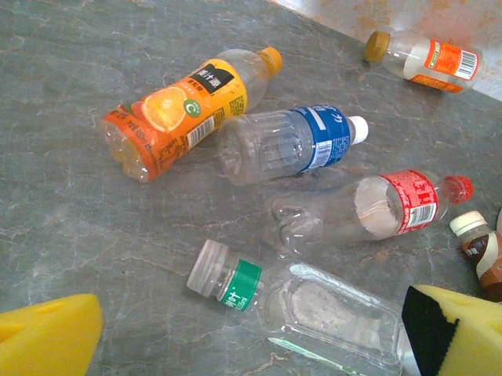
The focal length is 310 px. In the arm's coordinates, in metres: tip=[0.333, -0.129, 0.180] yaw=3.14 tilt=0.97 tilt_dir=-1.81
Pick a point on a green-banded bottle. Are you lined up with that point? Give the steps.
Green-banded bottle: at (313, 301)
Going straight down, the gripper lands at: (184, 331)
Gap right in the image ~ 0.082 m
Gap up in the image ~ 0.017 m
Image right, in the arm's axes = (cos(yaw), sin(yaw)) = (cos(3.14), sin(3.14)) = (-1.000, 0.002)
Image up, in the arm's axes = (-sin(yaw), cos(yaw)) = (-0.002, -1.000)
Move = gap right * image right + gap up * image up = 0.082 * (-1.000, 0.002) + 0.017 * (-0.002, -1.000) = (-0.082, -0.017) m
New position = tip + move = (0.333, -0.129) + (-0.082, -0.017) = (0.251, -0.146) m
Length of the move = sqrt((-0.082)**2 + (-0.017)**2) = 0.084 m
Lined up (within 0.02 m)? 0.084 >= 0.02, so no
